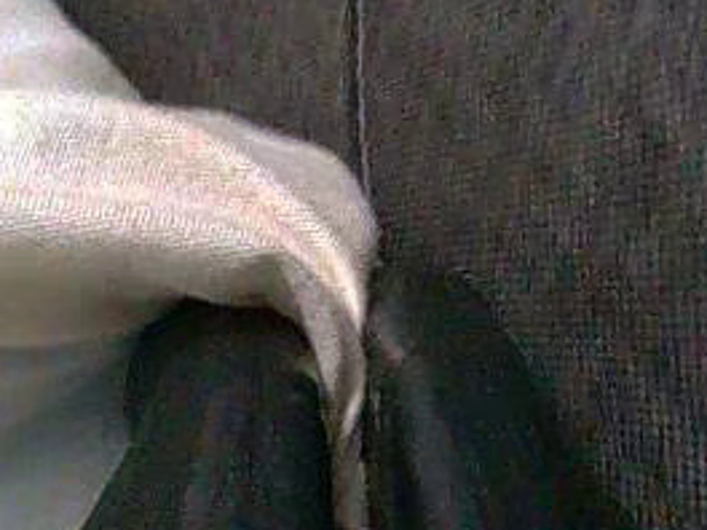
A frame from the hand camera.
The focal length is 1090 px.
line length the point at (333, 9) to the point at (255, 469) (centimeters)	7.6
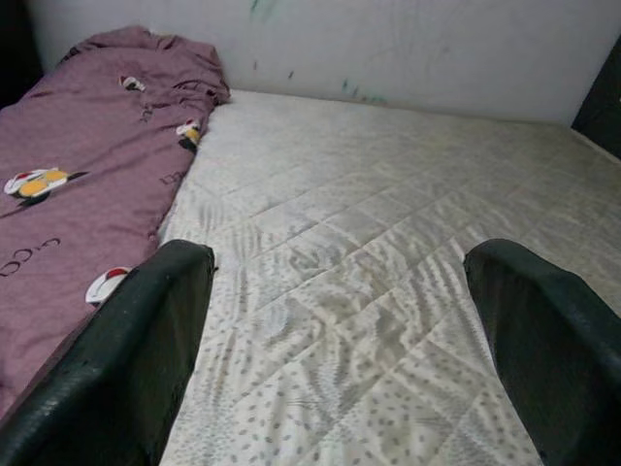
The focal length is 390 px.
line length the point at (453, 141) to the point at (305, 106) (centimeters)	46.0
